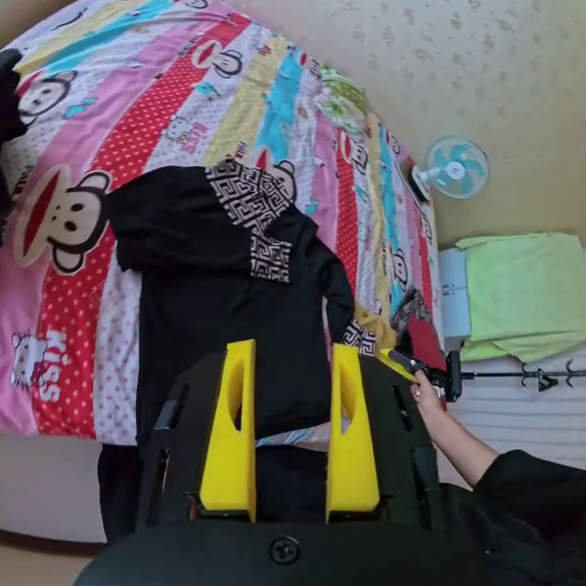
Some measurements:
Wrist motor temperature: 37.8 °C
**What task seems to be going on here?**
Folding clothes on a bed

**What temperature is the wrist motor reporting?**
The wrist motor is reporting 37.8 °C.

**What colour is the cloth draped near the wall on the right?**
Light green

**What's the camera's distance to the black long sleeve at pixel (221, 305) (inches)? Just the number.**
20.1

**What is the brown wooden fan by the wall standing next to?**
The fan by the wall isn't brown wood; it is white with blue-green blades, and it is beside the bed.

